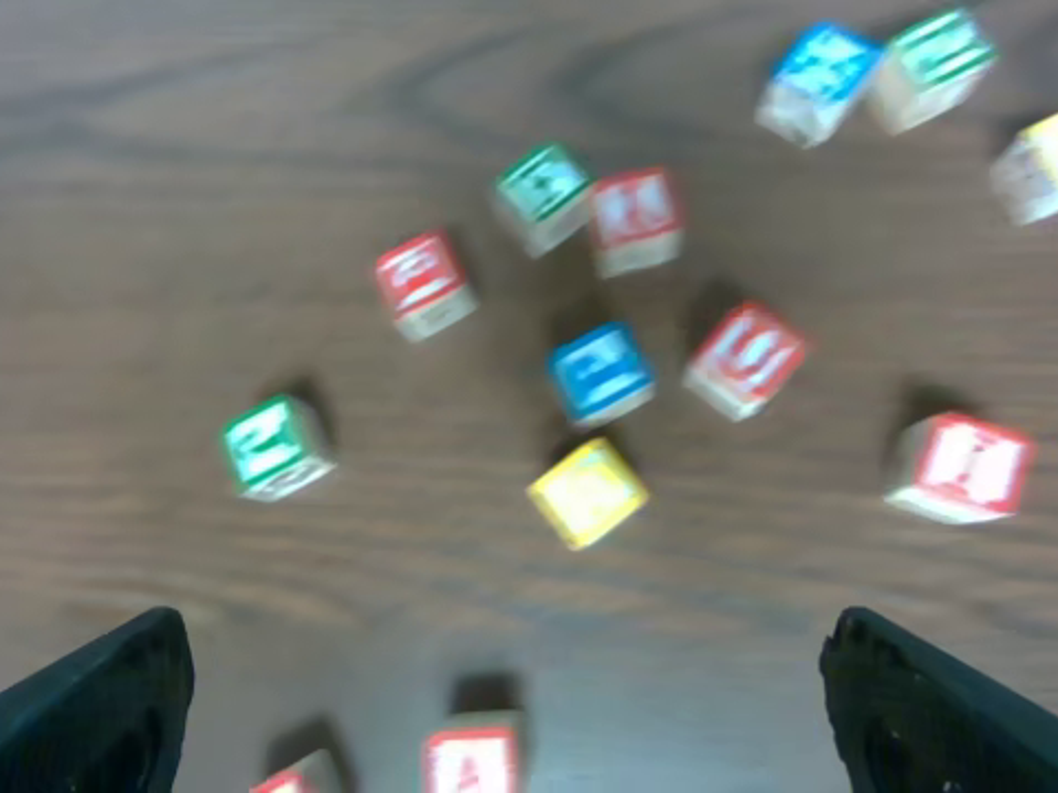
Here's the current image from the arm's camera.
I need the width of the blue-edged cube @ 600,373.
3.4cm.

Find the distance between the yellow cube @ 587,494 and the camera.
26.9cm.

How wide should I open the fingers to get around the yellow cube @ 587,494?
3.5cm.

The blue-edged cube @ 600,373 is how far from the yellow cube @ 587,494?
4.7cm.

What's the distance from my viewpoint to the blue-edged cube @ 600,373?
27.8cm.

